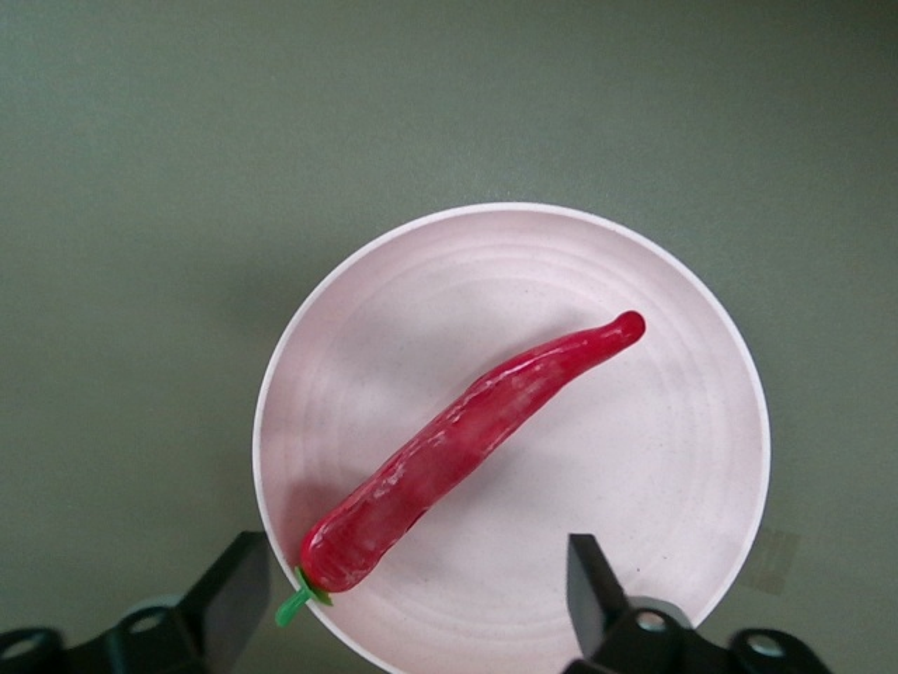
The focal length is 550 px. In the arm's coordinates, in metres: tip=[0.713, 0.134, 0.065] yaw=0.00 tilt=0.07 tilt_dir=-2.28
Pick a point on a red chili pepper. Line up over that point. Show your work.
Red chili pepper: at (463, 443)
Spot straight below the gripper: (431, 489)
Error right in the picture: about 0.012 m
Error up in the picture: about 0.019 m
Picture right, in the arm's axes = (cos(yaw), sin(yaw)) = (cos(0.00), sin(0.00)) = (1.000, 0.000)
Picture up, in the arm's axes = (-sin(yaw), cos(yaw)) = (0.000, 1.000)
Move = error right * picture right + error up * picture up = 0.012 * (1.000, 0.000) + 0.019 * (0.000, 1.000) = (0.012, 0.019) m
Goal = tip + move = (0.713, 0.134) + (0.012, 0.019) = (0.725, 0.153) m
Distance to move = sqrt(0.012^2 + 0.019^2) = 0.022 m
Lined up already (within 0.02 m)? 0.022 >= 0.02, so no
